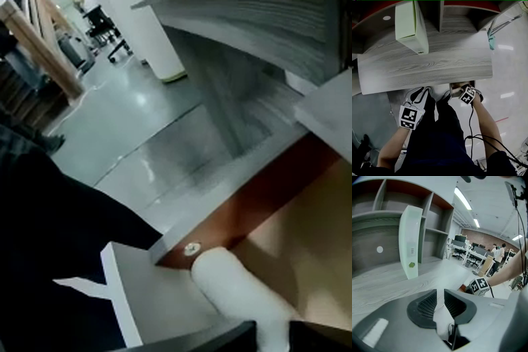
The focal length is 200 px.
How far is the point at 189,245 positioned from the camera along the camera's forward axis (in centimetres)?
11.9

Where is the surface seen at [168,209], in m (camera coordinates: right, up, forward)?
(-0.037, -0.141, 0.906)

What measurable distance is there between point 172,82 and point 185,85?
116 millimetres

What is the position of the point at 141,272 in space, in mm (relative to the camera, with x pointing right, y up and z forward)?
(-22, -50, 109)

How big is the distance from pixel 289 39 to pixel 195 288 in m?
0.183

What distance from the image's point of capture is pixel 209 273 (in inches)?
4.62

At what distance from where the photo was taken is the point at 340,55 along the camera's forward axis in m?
0.083

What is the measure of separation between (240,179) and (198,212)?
0.029 metres

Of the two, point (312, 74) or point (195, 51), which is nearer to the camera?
point (312, 74)

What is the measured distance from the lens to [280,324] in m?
0.072

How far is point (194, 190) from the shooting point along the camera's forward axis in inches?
34.24

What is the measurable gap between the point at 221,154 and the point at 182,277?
798 mm

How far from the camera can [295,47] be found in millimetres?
118

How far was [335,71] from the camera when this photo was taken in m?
0.092

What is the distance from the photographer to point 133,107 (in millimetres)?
1123

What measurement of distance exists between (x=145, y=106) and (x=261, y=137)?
58.3 centimetres

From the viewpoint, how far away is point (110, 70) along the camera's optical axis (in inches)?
75.37

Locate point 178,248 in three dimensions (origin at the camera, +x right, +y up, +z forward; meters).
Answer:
(0.000, -0.041, 0.116)

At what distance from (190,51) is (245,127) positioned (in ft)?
1.088
